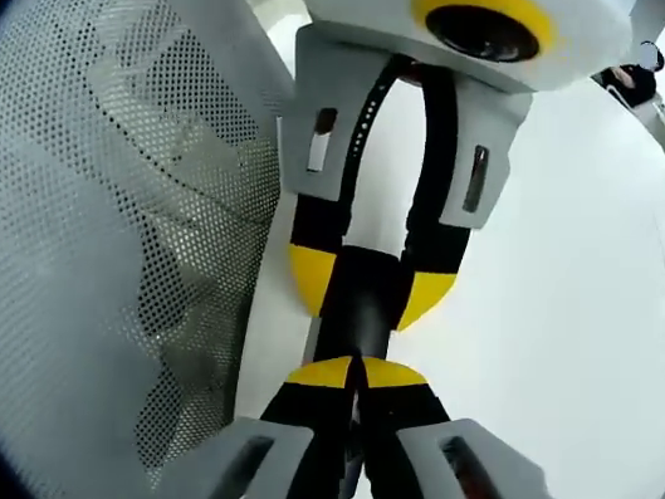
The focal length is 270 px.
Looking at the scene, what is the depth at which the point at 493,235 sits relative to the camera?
0.172 meters

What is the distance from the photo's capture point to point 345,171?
0.097 metres

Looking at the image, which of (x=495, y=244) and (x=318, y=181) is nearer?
(x=318, y=181)

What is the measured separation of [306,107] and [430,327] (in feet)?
0.453

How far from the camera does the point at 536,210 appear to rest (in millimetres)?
181

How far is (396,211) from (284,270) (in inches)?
3.33

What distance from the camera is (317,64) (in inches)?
2.90

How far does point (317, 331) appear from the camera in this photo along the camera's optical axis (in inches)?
5.90

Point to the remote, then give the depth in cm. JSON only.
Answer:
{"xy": [360, 313], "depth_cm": 13.4}

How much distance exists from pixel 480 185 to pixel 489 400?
14.1 centimetres

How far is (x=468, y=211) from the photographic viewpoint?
95 mm

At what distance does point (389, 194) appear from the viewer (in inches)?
7.15

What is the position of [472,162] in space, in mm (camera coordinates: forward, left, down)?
(84, -51, -32)

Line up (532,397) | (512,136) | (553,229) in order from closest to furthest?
(512,136) → (532,397) → (553,229)

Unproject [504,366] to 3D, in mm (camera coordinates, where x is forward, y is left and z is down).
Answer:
(139, -114, 82)

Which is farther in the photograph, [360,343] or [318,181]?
[360,343]

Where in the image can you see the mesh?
(107,250)

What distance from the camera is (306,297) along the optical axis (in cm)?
13.5

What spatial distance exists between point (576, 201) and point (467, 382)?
22.2cm
